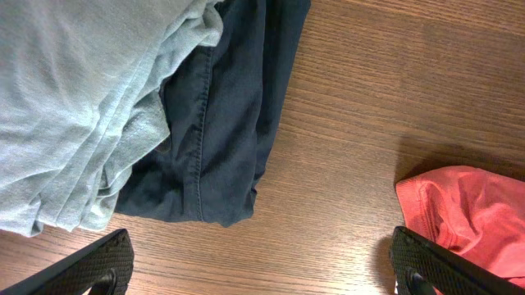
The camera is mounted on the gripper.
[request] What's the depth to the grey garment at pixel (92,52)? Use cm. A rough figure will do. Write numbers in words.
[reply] Twelve centimetres.
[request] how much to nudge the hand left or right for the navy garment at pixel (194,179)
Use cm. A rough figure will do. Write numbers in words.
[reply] Left: five centimetres.
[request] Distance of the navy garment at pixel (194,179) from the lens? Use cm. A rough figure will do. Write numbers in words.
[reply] Eighteen centimetres.
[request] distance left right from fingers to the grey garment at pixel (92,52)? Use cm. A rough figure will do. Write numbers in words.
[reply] Left: eight centimetres.
